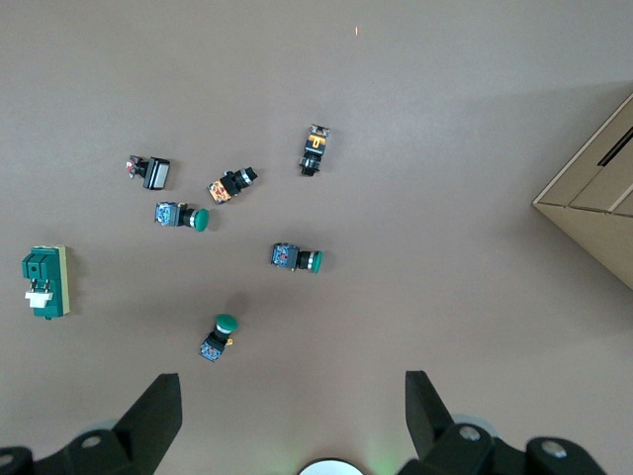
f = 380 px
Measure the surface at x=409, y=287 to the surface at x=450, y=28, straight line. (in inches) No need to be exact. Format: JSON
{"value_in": 16}
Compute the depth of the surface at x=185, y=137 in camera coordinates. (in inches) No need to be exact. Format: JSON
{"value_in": 24}
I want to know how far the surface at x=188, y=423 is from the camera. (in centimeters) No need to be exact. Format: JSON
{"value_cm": 70}
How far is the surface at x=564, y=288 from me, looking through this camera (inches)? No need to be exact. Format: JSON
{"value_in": 25}
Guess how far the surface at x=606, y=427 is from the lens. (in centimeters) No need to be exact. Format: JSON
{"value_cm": 67}
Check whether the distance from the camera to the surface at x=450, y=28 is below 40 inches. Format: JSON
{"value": true}
